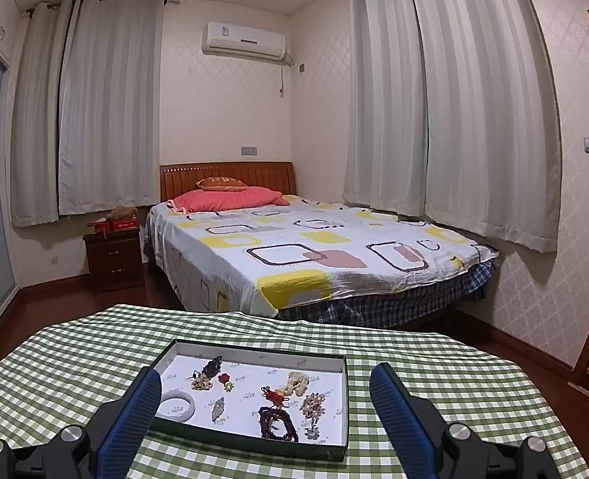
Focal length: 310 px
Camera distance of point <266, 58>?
111.5 in
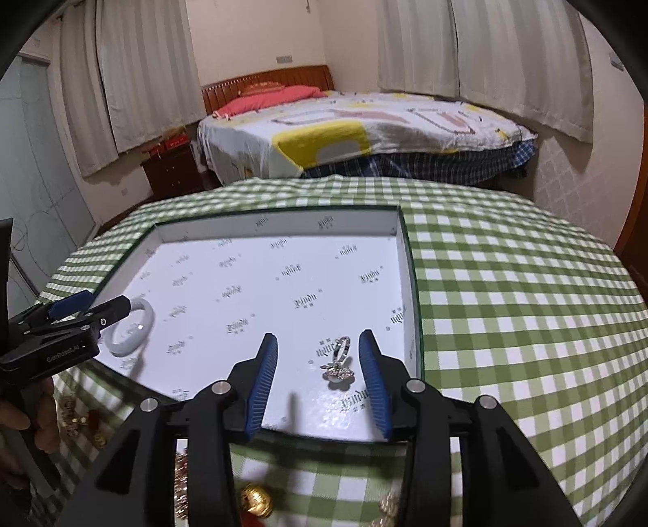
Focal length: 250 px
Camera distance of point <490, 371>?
5.3 in
